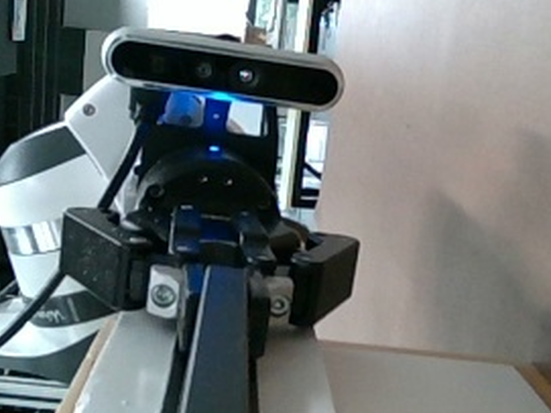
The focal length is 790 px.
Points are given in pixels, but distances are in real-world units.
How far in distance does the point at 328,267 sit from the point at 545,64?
0.600 ft

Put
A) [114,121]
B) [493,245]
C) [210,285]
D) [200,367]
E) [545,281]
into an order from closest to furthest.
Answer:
[200,367] → [210,285] → [545,281] → [114,121] → [493,245]

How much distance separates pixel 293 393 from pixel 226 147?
14.0cm

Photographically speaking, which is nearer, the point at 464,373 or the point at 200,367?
the point at 200,367

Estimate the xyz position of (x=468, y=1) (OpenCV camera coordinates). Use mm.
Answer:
(136, -145, 551)

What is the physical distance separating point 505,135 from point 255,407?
0.287m

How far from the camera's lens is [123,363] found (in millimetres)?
251

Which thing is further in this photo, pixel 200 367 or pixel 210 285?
pixel 210 285

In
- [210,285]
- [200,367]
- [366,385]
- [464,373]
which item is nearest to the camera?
[200,367]

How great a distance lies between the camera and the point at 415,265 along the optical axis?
0.638 meters

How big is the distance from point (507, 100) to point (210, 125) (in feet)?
0.645

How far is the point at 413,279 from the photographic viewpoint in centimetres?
64.2

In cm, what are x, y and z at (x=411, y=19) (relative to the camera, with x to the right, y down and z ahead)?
(12.9, -17.7, 74.4)

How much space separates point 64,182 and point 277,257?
0.652 feet

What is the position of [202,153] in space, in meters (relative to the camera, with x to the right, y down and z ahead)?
(-0.031, -0.023, 0.334)

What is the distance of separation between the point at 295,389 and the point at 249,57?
154mm

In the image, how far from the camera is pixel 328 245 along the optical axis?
0.324m

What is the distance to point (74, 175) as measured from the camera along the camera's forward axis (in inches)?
17.86

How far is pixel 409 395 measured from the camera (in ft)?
1.061

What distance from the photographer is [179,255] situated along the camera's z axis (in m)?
0.276

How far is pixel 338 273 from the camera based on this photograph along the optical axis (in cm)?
31.5

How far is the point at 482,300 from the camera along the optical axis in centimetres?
46.9

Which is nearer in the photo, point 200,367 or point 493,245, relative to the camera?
point 200,367
